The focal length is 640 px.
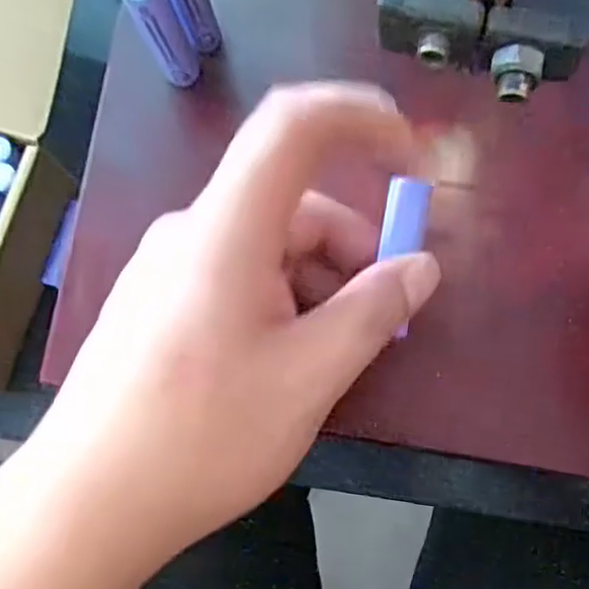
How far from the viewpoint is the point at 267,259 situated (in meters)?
0.17

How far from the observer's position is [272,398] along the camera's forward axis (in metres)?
0.17

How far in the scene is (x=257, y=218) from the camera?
0.17 metres

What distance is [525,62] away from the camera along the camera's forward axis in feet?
0.57

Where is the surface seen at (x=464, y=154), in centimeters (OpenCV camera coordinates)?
(6.9, -5.5, 26.0)

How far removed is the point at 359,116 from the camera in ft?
0.59

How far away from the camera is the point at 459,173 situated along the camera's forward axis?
0.841ft

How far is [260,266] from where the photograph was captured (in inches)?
6.74

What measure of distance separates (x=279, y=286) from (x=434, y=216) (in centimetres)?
9.9

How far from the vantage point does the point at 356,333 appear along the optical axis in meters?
0.19

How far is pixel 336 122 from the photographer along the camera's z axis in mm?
176

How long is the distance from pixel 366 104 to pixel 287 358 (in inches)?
2.80

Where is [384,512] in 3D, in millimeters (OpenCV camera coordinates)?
(151, 364, 1014)

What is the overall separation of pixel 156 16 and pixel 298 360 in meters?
0.13

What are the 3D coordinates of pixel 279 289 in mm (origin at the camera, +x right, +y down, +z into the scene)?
(-3, 0, 177)

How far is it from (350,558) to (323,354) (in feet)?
2.98
